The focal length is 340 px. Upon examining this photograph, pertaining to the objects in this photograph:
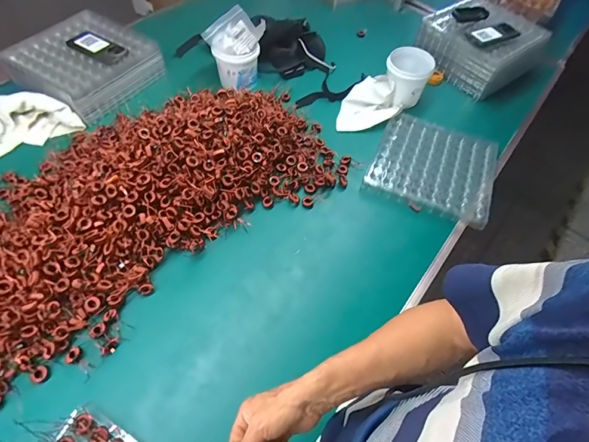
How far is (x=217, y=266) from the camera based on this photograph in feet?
2.285

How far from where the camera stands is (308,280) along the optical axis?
27.64 inches

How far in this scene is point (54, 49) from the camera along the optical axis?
3.025 feet

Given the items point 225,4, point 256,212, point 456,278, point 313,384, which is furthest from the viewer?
point 225,4

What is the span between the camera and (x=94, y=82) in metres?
0.869

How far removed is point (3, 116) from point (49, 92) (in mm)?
120

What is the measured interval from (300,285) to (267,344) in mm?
130

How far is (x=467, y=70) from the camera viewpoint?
0.976 metres

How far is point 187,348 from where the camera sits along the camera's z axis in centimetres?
61.7

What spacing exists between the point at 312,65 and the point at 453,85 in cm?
42.8

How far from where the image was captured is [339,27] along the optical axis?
121.6 centimetres

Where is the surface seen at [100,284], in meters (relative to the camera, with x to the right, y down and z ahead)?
(-0.350, 0.115, 0.634)

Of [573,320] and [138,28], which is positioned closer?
[573,320]

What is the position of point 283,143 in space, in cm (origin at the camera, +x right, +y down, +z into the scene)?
(-2.6, -18.6, 82.1)

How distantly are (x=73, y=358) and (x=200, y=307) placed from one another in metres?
0.218

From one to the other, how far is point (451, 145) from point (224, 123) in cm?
57.8

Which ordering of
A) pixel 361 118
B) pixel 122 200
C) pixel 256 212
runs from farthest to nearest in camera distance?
pixel 361 118 → pixel 256 212 → pixel 122 200

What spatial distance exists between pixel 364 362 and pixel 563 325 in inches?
9.61

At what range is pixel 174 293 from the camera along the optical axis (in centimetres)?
66.7

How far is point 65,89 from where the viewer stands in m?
0.832

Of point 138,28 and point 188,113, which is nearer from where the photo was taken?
point 188,113

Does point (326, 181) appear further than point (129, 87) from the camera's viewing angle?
No

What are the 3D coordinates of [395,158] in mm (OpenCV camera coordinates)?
(257, -157, 861)
